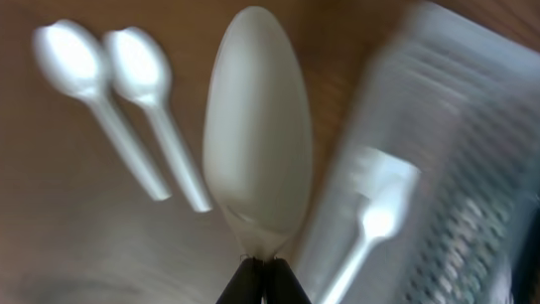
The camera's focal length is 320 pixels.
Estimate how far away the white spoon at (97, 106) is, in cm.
26.8
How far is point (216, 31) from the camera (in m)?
0.289
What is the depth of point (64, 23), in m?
0.272
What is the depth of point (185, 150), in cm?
28.7
